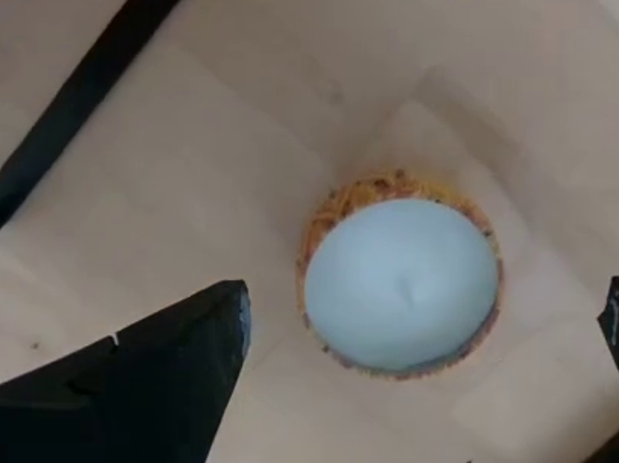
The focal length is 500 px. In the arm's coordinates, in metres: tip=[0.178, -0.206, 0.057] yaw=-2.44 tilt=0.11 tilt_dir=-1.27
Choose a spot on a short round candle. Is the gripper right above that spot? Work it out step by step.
Short round candle: at (401, 285)
Going straight down, the gripper lands at: (411, 249)
Error right in the image ~ -0.003 m
Error up in the image ~ -0.011 m
Image right, in the arm's axes = (cos(yaw), sin(yaw)) = (cos(-2.44), sin(-2.44)) = (-0.764, -0.645)
Image up, in the arm's axes = (-sin(yaw), cos(yaw)) = (0.645, -0.764)
Move = error right * image right + error up * image up = -0.003 * (-0.764, -0.645) + (-0.011) * (0.645, -0.764) = (-0.005, 0.010) m
New position = tip + move = (0.178, -0.206) + (-0.005, 0.010) = (0.173, -0.196) m
Length of the move = sqrt((-0.005)**2 + 0.010**2) = 0.011 m
Lined up (within 0.02 m)? 0.011 < 0.02, so yes
